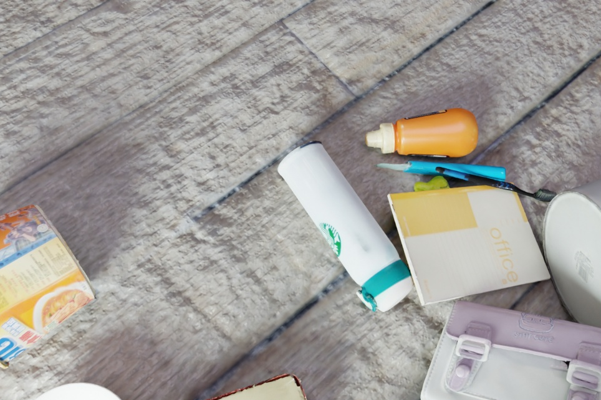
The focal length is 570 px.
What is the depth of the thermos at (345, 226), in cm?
70.9
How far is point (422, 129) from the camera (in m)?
0.744
